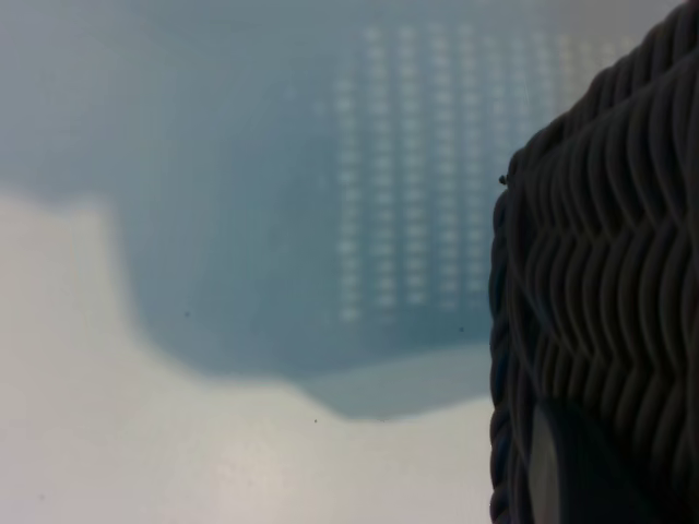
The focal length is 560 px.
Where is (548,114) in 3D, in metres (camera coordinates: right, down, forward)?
(0.084, -0.058, 0.247)

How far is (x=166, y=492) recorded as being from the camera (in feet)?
0.675

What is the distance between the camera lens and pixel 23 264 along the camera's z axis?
0.584 feet

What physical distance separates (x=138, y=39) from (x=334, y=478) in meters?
0.181

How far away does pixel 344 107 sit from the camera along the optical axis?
21.2 centimetres

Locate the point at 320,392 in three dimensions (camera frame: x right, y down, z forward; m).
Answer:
(-0.014, 0.058, 0.226)

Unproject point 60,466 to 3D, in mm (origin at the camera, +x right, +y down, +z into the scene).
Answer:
(-99, 74, 191)

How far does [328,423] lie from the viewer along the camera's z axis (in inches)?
9.04

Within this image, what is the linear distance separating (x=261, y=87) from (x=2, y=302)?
108 mm

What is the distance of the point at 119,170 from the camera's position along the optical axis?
18.5 centimetres

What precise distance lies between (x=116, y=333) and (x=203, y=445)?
0.054m

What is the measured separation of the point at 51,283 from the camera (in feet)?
0.597

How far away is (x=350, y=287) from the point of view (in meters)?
0.224

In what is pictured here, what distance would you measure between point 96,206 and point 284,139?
67 millimetres

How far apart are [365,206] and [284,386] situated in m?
0.077

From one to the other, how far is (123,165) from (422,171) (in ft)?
0.365

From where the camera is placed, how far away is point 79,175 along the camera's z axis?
180mm

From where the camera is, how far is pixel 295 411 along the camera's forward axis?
22.3cm
